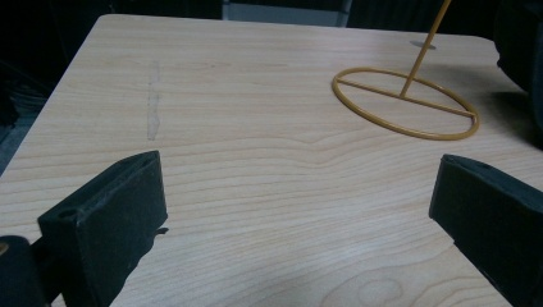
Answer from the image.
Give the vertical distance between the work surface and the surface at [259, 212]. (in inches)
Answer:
around 0.0 inches
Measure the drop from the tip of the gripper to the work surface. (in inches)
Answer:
around 2.2 inches
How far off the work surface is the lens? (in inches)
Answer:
around 5.1 inches
